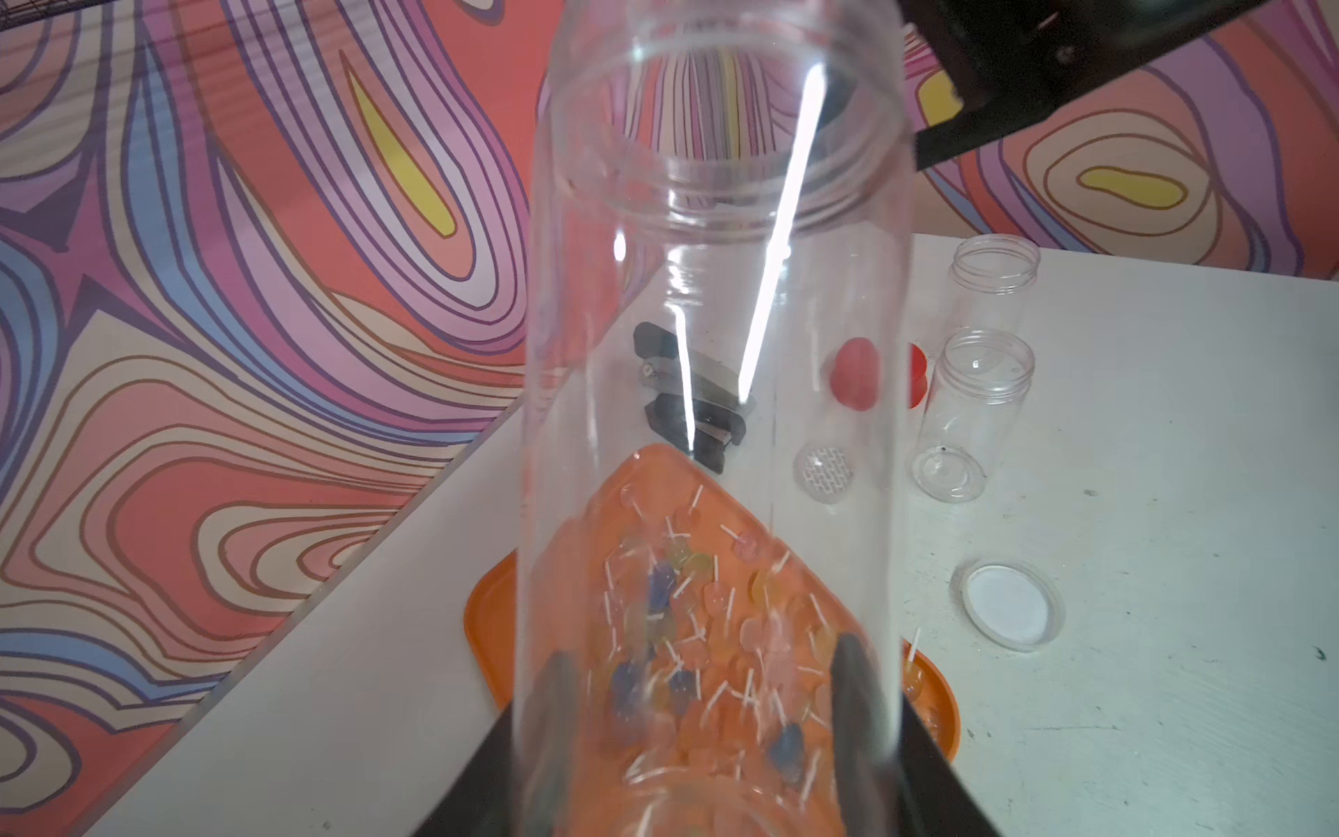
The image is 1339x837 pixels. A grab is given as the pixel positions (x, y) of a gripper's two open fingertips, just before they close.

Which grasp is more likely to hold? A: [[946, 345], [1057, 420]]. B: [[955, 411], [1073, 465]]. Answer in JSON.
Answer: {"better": "A", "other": "finger_hits_object"}

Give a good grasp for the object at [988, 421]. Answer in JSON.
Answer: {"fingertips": [[908, 386], [1041, 385]]}

